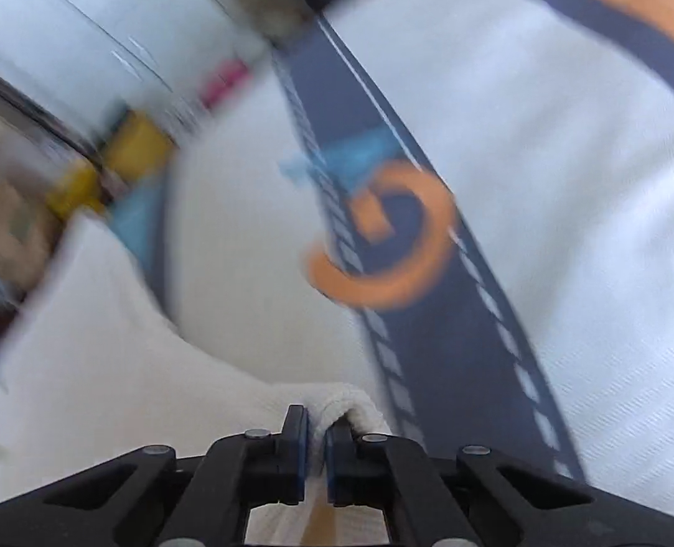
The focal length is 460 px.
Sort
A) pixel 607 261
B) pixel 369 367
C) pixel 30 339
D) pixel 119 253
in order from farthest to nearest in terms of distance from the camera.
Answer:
pixel 30 339 → pixel 119 253 → pixel 369 367 → pixel 607 261

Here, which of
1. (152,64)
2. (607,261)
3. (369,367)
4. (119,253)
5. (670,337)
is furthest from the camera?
(152,64)

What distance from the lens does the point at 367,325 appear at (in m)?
0.195

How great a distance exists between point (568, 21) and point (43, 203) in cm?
176.4

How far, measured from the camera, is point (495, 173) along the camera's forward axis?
193 mm

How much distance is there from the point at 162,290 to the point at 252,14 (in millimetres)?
1524

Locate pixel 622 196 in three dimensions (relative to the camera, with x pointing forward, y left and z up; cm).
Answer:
(15.2, -10.9, 3.2)

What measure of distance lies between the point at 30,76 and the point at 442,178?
163.7 centimetres

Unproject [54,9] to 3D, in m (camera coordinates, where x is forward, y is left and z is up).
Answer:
(1.147, 0.918, 0.912)

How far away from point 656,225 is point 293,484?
151 mm

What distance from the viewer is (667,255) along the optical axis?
0.135 metres

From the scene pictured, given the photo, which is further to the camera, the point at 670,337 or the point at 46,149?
the point at 46,149

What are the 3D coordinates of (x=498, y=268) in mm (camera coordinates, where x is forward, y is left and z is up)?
(173, -63, 3)

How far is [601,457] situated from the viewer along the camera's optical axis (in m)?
0.121

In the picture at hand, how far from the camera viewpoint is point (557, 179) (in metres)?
0.173

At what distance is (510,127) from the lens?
20.0 cm

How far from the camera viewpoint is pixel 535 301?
6.22 inches

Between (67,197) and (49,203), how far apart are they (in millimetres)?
85

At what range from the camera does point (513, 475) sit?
0.259 feet

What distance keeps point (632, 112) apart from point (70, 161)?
6.008ft

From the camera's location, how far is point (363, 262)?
21.2 cm

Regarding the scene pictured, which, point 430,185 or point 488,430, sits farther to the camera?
point 430,185

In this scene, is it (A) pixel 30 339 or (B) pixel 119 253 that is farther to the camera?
(A) pixel 30 339
